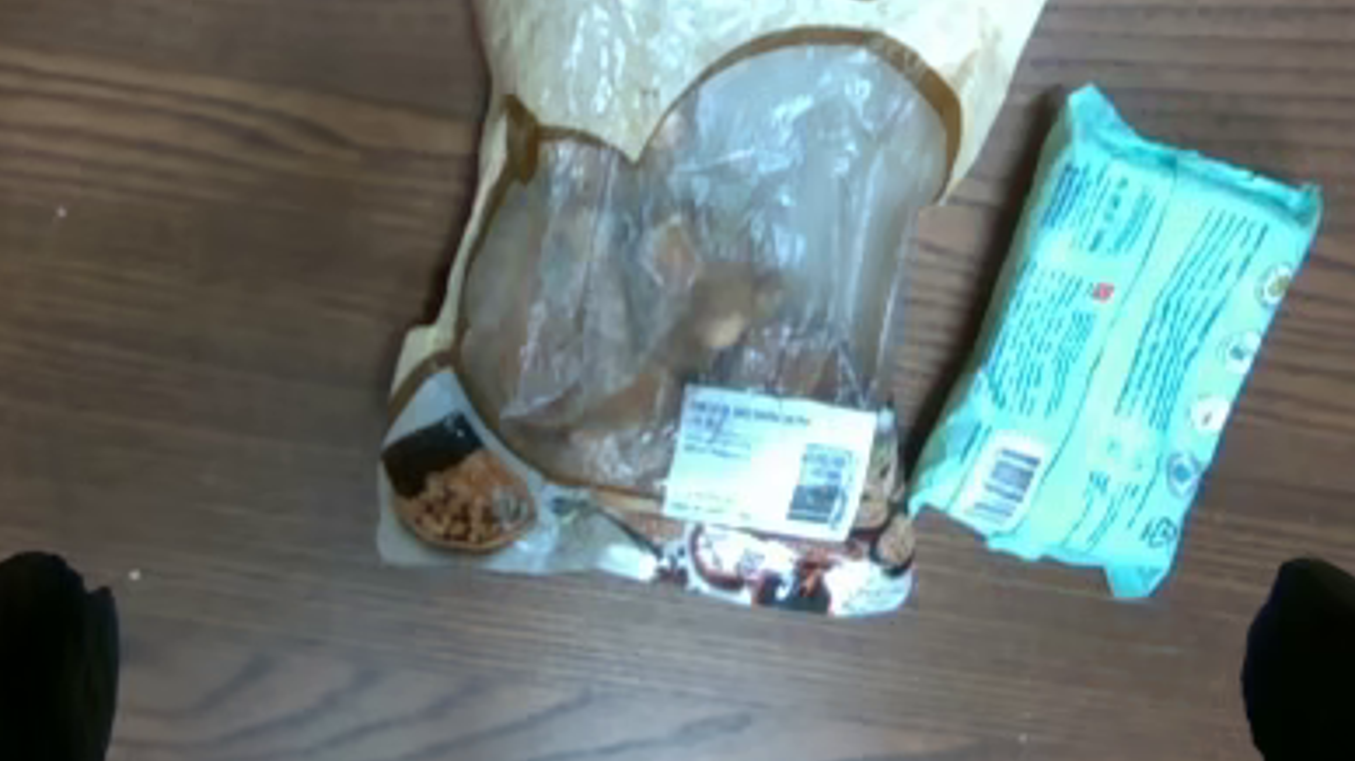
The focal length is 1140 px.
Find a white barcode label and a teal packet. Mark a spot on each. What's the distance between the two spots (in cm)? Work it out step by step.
White barcode label: at (773, 452), depth ≈ 28.9 cm
Teal packet: at (1164, 239), depth ≈ 29.2 cm
Offset in the image plane ≈ 11.5 cm
Depth offset = 29.2 - 28.9 = 0.3 cm
Distance = sqrt(offset in the image plane^2 + depth offset^2) = sqrt(11.5^2 + 0.3^2) = 11.5 cm
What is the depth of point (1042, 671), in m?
0.339
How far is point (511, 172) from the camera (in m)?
0.285
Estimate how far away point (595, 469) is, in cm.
29.2
